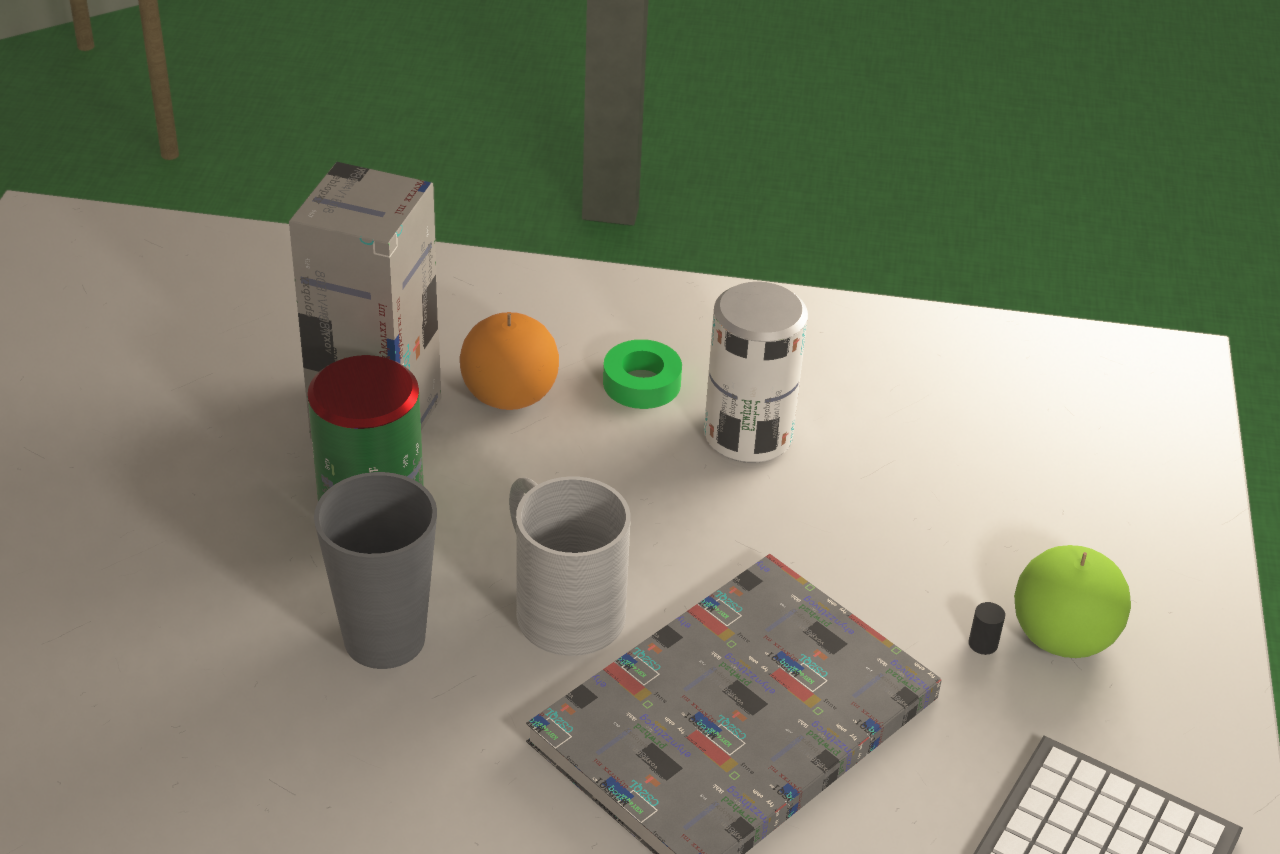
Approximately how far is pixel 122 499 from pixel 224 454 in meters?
0.081

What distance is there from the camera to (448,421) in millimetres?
1447

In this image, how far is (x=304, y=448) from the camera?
141.9 cm

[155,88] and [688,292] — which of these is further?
[155,88]

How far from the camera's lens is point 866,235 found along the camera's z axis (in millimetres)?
3033

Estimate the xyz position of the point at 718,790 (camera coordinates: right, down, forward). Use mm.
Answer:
(47, 219, 1178)

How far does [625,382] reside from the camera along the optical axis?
1.459m

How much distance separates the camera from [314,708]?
123.7cm

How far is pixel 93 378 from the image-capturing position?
1.468 m

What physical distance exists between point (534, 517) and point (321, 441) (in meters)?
0.154

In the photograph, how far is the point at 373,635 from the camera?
4.060 feet

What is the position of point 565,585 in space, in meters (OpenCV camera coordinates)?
(-0.047, 0.100, 1.235)

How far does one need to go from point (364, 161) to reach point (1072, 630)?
2.089 m

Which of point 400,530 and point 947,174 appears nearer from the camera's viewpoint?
point 400,530

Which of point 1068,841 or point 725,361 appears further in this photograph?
point 725,361

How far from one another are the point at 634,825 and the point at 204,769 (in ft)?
0.876

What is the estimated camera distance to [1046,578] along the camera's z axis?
4.137 ft
